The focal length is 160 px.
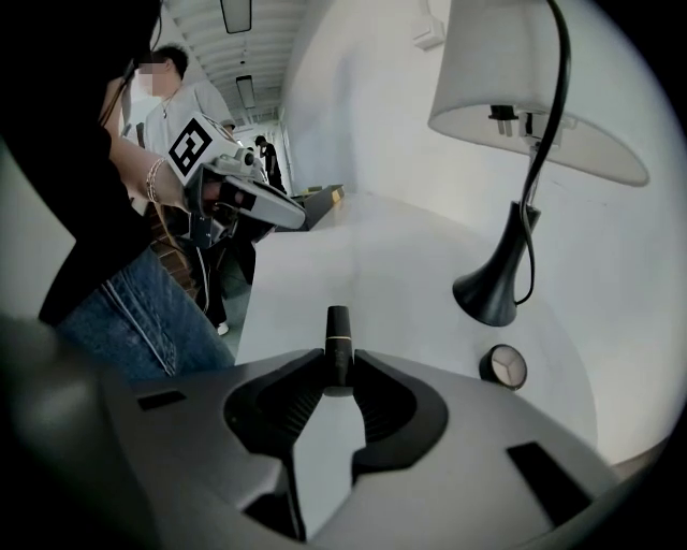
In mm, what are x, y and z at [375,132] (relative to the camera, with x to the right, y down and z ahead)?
(156, -622, 592)

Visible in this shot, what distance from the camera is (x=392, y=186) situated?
634 millimetres

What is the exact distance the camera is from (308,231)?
16.77 inches

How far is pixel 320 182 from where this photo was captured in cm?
153.1

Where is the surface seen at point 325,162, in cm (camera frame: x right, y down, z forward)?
(-12.8, -93.4, 124.8)

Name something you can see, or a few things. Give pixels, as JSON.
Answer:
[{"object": "small round black compact", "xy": [503, 366]}, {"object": "slim black lipstick tube", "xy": [338, 331]}]

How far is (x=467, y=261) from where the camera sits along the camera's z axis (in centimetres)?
25.7

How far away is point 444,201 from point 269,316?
554mm

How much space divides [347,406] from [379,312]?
0.369 ft

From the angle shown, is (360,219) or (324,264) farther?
(360,219)

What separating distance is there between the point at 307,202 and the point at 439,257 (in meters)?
0.338

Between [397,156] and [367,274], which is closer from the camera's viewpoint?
[367,274]

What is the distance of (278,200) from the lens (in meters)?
0.182

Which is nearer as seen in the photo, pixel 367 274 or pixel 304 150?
pixel 367 274

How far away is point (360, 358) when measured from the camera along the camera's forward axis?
95 millimetres

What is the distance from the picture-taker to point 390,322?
182mm

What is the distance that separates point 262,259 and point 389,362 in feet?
1.073

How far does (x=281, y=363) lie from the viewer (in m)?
0.075
